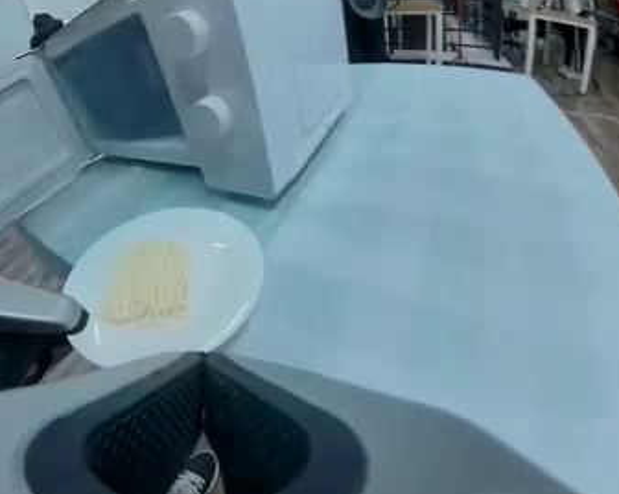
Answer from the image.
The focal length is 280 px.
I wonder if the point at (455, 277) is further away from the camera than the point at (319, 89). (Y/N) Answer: N.
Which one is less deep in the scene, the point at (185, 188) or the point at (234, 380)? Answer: The point at (234, 380).
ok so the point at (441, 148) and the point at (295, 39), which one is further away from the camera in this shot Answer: The point at (441, 148).
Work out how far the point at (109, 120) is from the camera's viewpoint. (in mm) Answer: 345 mm.
